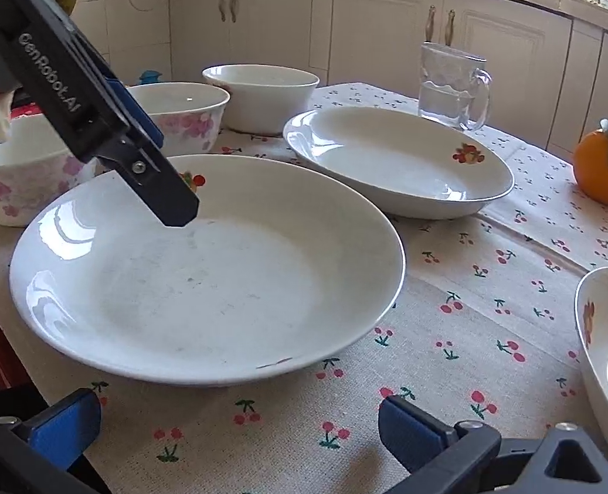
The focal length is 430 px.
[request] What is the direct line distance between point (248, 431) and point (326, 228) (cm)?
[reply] 12 centimetres
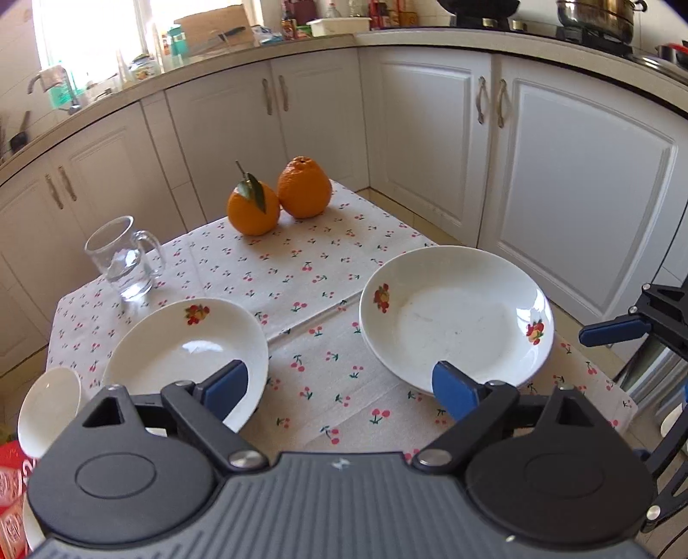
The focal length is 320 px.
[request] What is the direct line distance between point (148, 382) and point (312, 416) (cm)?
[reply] 18 centimetres
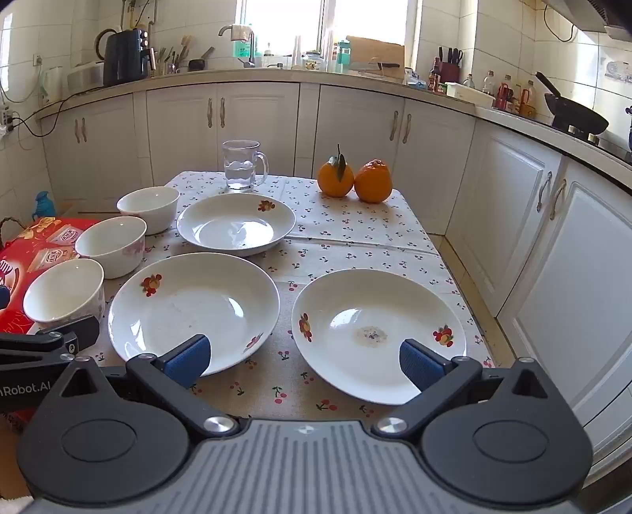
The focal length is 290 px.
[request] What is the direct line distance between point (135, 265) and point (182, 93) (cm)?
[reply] 115 centimetres
